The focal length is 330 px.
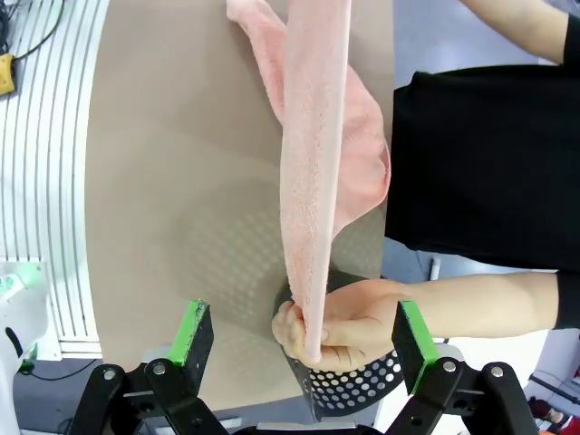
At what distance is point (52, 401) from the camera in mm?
1255

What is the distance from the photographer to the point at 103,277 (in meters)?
0.50

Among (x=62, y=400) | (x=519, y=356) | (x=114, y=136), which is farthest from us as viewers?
(x=62, y=400)

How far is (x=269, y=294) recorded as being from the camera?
62.5 cm

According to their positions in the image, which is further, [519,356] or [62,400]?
[62,400]

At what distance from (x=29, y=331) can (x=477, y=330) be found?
31.43 inches

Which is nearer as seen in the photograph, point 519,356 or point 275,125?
point 275,125

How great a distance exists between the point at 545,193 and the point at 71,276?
0.91 meters

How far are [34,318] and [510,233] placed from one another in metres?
0.93

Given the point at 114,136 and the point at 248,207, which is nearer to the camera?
the point at 114,136

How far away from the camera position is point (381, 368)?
1.836ft

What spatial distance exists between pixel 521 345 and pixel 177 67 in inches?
63.93

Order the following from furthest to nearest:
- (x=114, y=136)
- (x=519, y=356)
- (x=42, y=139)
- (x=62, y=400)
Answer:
(x=62, y=400) → (x=519, y=356) → (x=42, y=139) → (x=114, y=136)

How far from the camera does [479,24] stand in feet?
6.33

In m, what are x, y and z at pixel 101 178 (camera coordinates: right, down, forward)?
(-0.312, -0.074, 0.475)

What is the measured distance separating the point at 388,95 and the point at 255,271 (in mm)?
467

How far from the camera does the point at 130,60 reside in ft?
1.50

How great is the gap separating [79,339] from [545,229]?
3.137ft

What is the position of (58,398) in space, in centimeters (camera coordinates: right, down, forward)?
(-126.7, 94.8, 127.1)

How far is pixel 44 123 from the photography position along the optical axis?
526 millimetres

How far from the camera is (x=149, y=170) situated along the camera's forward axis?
506mm

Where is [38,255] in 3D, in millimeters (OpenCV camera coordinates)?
(-548, 68, 558)

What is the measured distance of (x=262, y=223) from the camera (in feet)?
1.96
